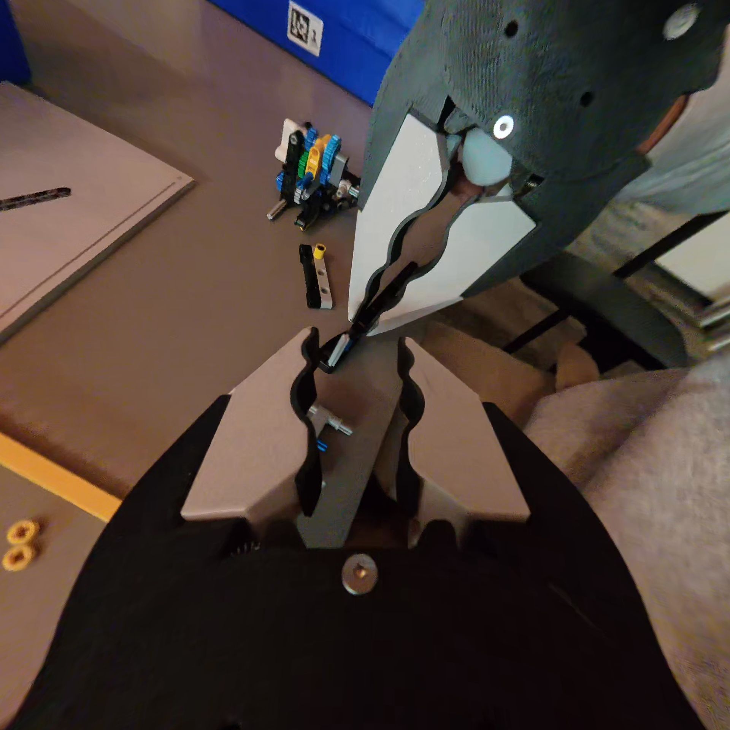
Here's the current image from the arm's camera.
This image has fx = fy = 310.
Input: How far is the surface at (67,10) from where the picture was taken?
Output: 26.0 centimetres
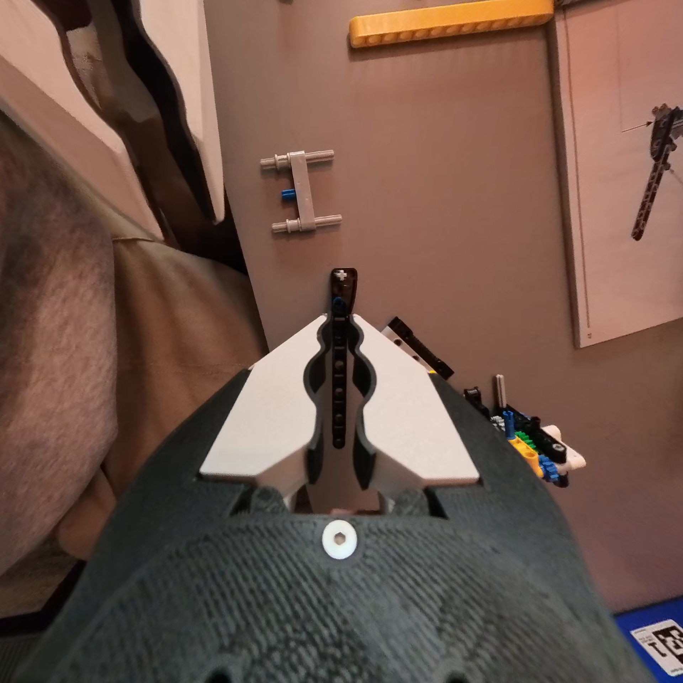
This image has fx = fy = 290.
Input: How far is the surface at (463,314) from where the picture was taken?
Output: 18.6 centimetres
